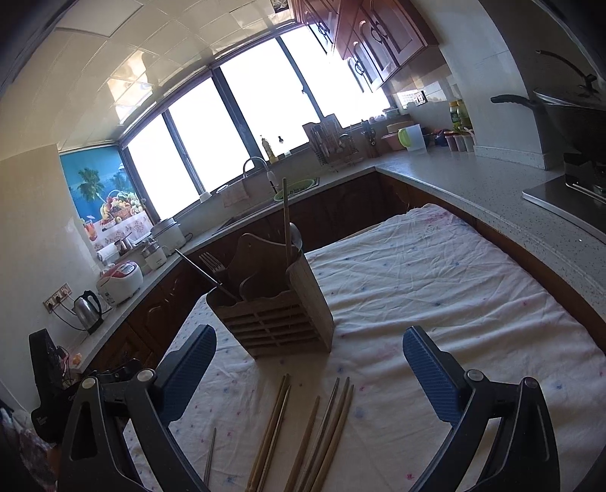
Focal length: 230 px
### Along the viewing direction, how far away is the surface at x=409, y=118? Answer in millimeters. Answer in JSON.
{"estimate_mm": 1507}

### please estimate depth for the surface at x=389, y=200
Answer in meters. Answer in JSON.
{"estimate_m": 1.197}

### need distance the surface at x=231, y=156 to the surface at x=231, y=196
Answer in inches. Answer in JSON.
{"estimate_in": 16.7}

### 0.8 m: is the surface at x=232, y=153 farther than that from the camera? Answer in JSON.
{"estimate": true}

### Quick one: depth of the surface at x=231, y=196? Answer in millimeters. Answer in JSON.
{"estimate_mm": 1876}

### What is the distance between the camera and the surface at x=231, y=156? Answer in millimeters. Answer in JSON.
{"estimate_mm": 1934}

